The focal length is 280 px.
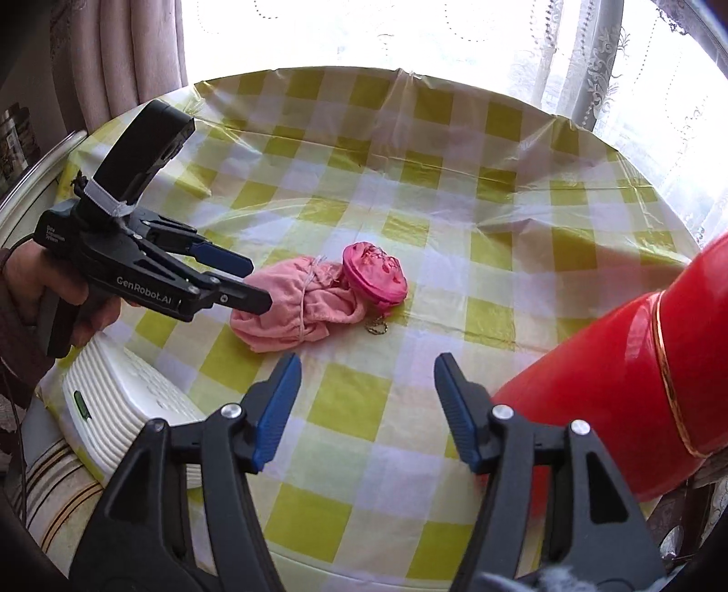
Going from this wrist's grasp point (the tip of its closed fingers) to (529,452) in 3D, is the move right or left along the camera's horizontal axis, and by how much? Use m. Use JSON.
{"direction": "right", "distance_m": 0.043}

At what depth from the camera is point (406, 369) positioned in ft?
0.777

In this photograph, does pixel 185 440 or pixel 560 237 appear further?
pixel 560 237

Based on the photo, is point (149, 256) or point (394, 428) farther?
point (394, 428)

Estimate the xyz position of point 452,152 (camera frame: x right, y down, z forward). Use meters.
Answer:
(0.128, -0.200, 0.376)

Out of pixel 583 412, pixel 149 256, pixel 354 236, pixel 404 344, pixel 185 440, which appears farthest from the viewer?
pixel 354 236

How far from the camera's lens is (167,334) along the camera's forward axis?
24.1cm

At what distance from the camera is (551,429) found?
0.221 ft

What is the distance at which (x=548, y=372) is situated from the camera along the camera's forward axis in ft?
0.450

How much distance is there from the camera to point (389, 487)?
0.568 feet

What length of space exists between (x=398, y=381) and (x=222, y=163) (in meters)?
0.415

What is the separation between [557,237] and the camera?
27.9cm

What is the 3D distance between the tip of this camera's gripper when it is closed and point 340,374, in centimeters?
11.2

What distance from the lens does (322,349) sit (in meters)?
0.245

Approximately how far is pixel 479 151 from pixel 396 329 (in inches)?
11.80

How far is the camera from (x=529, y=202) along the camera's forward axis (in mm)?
332

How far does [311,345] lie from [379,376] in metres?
0.067

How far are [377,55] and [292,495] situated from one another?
0.598 meters

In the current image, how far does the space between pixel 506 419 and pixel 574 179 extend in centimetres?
40.6

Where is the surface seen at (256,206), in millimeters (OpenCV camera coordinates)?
(-156, -112, 367)

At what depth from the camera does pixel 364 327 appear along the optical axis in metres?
0.260

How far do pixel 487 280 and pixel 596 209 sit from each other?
19.1cm

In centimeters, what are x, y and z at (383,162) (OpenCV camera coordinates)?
(2.5, -18.6, 39.6)

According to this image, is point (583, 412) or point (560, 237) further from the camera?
point (560, 237)

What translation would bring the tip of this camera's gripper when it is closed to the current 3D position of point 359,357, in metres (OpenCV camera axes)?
(-0.008, 0.027, 0.113)

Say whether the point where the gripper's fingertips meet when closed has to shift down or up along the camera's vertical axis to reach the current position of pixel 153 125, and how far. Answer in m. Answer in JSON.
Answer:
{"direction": "up", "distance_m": 0.118}

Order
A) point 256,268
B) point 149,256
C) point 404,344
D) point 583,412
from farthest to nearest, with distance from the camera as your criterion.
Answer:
point 256,268 → point 404,344 → point 149,256 → point 583,412
